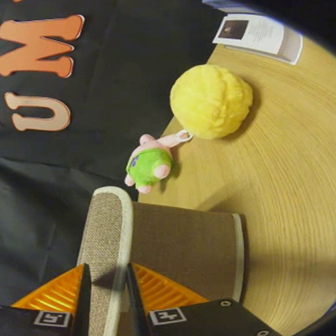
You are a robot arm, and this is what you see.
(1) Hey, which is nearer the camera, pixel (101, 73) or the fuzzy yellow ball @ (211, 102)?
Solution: fuzzy yellow ball @ (211, 102)
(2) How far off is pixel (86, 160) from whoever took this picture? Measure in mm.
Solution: 979
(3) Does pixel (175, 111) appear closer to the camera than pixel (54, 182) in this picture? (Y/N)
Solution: Y
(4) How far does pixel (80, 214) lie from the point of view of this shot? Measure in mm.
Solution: 1009
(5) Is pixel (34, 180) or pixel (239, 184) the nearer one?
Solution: pixel (239, 184)
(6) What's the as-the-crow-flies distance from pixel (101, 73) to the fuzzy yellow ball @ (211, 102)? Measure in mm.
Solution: 487
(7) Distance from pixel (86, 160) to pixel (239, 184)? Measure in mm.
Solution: 850
